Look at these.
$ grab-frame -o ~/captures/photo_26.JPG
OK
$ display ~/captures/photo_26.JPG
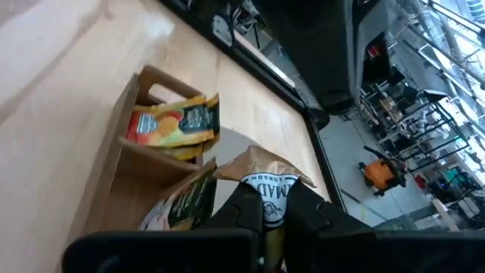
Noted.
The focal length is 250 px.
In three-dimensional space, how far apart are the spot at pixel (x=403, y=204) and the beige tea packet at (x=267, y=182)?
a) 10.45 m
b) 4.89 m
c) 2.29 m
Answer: b
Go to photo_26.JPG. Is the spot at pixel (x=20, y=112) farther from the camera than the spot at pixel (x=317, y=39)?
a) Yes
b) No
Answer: a
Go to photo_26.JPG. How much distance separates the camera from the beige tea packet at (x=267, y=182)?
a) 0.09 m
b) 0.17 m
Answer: a
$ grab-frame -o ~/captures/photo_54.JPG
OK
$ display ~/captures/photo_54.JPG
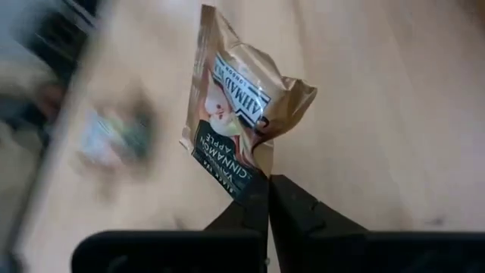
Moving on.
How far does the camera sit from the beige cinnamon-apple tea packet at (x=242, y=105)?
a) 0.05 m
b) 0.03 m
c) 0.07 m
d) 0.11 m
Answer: d
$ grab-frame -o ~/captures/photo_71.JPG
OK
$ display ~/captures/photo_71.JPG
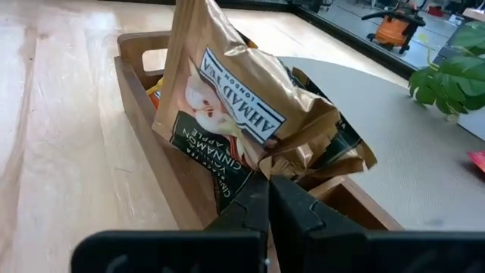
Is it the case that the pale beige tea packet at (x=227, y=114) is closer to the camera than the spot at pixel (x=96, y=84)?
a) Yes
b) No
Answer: a
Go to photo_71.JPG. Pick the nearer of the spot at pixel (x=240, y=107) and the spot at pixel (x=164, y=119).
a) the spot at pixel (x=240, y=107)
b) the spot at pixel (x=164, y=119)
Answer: a
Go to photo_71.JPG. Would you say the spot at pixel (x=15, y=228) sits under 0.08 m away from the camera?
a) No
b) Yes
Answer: a
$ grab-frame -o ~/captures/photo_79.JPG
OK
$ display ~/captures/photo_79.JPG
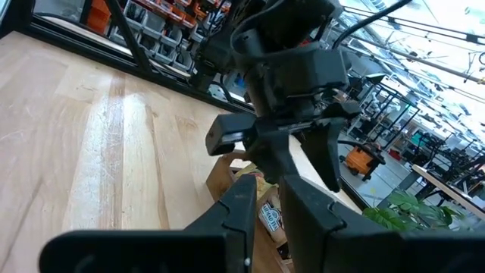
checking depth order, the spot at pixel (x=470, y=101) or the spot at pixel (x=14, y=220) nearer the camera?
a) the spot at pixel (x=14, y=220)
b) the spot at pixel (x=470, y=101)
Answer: a
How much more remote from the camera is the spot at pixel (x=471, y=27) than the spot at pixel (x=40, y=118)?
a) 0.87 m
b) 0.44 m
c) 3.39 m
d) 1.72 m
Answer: c
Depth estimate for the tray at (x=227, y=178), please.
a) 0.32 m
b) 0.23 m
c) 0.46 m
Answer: a
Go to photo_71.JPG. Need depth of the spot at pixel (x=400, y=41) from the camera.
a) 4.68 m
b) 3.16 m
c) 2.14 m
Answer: b
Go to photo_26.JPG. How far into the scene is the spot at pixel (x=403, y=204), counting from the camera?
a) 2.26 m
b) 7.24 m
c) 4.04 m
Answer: c
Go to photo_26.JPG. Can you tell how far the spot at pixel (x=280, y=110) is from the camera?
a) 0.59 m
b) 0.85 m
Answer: a
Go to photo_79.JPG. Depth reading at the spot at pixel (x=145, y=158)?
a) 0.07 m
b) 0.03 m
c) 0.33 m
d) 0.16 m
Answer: c
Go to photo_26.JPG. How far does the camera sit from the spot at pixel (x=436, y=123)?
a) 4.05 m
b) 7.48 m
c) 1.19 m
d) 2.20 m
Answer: a
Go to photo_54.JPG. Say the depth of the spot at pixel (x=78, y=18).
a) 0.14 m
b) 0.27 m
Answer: b
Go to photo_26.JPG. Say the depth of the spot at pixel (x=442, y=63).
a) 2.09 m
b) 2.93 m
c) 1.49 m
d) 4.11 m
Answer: d
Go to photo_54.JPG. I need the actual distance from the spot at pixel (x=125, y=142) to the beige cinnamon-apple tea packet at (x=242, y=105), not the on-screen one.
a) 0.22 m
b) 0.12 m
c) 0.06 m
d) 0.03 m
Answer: b
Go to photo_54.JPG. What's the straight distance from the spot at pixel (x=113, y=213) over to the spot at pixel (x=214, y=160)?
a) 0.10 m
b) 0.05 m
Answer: a
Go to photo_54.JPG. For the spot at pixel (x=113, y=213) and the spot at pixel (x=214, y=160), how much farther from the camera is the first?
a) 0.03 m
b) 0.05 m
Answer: b
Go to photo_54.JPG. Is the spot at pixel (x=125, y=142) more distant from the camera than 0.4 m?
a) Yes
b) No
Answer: b
